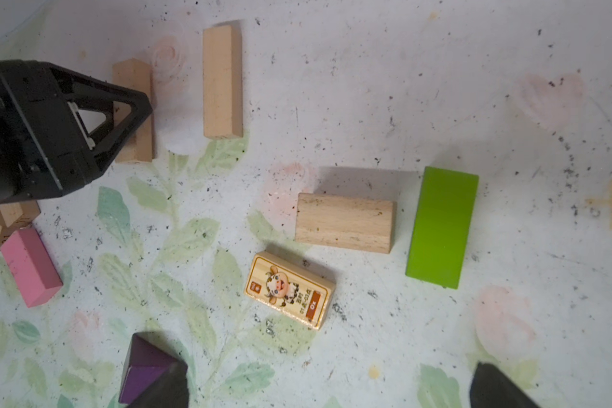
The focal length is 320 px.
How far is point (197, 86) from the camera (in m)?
0.258
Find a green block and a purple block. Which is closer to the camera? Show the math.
Green block: at (450, 187), depth ≈ 18.0 cm
Purple block: at (147, 362), depth ≈ 24.7 cm
Comparison: 18.0 < 24.7
Closer to the camera: green block
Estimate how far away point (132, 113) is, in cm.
24.2
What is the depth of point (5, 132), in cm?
17.0
